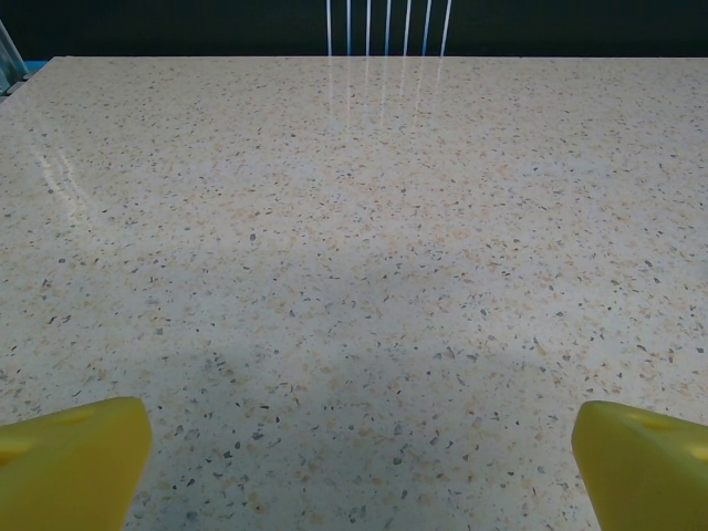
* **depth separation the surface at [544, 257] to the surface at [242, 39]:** 0.187 m
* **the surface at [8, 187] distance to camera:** 0.267 m
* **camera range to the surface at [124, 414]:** 0.085 m
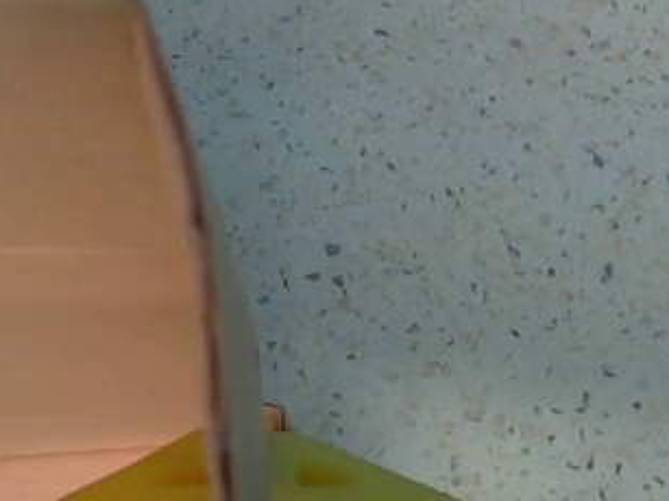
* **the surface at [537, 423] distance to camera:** 0.220 m
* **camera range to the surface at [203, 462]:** 0.085 m
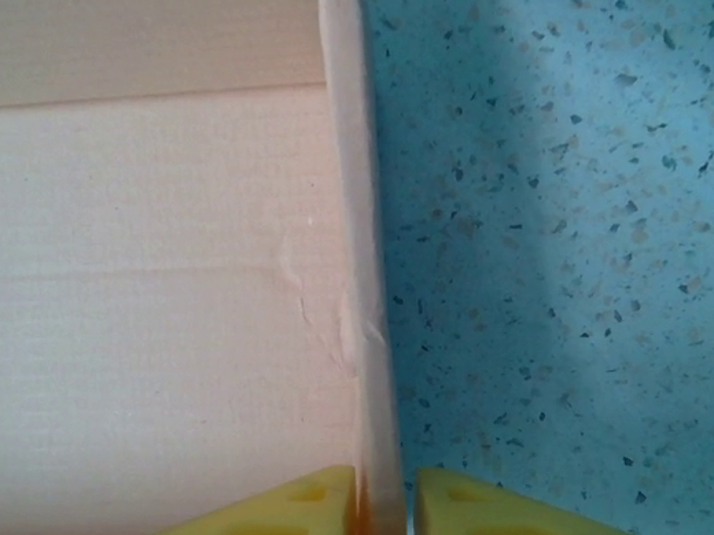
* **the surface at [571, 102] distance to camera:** 0.113 m
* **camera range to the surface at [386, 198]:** 0.117 m
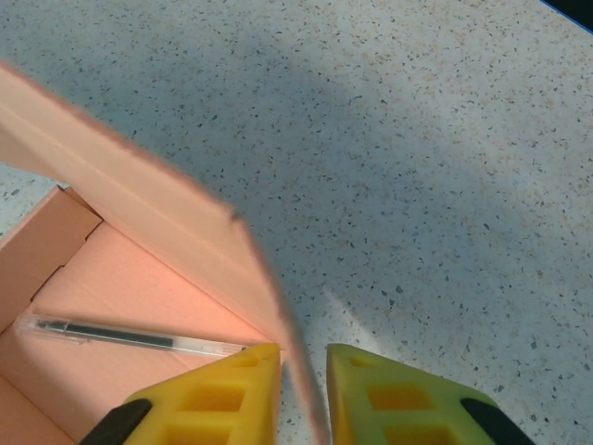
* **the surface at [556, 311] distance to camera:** 0.205 m
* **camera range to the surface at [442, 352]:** 0.199 m
